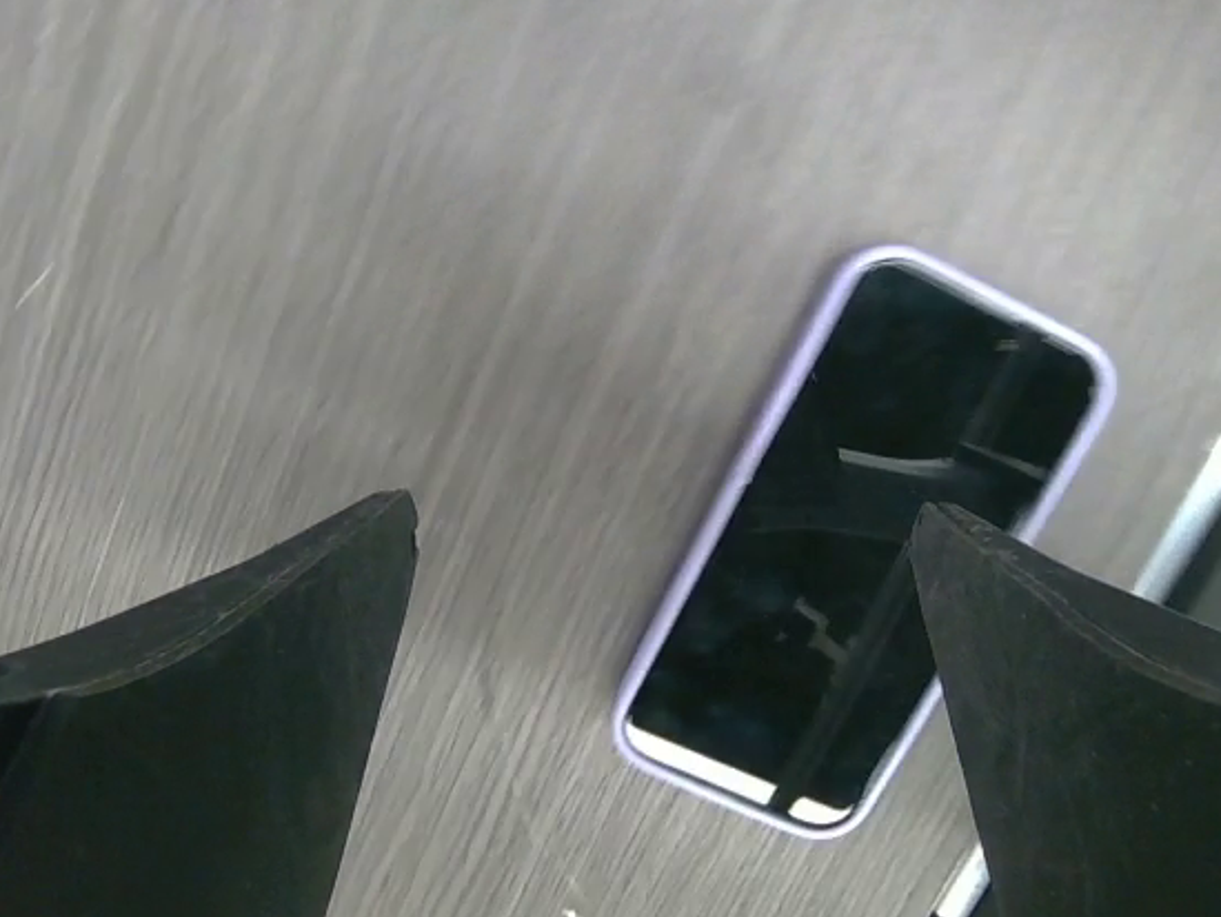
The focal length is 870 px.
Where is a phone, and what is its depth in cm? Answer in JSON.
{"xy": [778, 693], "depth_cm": 23.0}
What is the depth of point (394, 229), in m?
0.214
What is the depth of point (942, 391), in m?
0.214
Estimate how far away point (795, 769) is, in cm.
23.4
